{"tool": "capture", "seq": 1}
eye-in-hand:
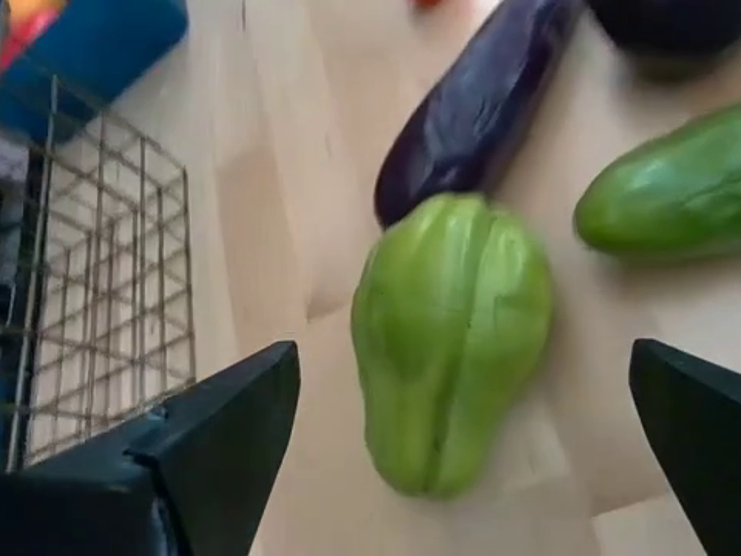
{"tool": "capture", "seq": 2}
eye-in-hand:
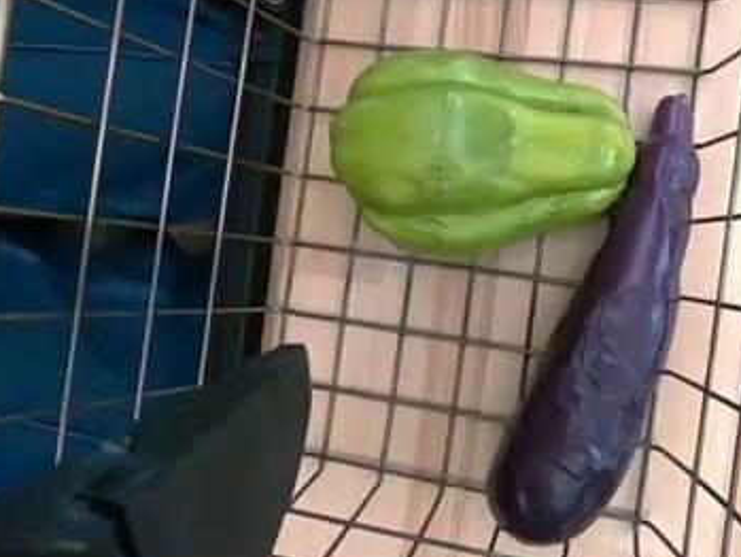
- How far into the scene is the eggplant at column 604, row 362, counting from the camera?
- 0.227 meters
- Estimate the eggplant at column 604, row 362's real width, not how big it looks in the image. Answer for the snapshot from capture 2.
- 0.036 meters
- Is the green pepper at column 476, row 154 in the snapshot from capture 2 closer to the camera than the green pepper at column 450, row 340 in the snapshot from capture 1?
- No
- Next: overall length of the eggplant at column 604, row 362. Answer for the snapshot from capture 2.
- 0.143 meters
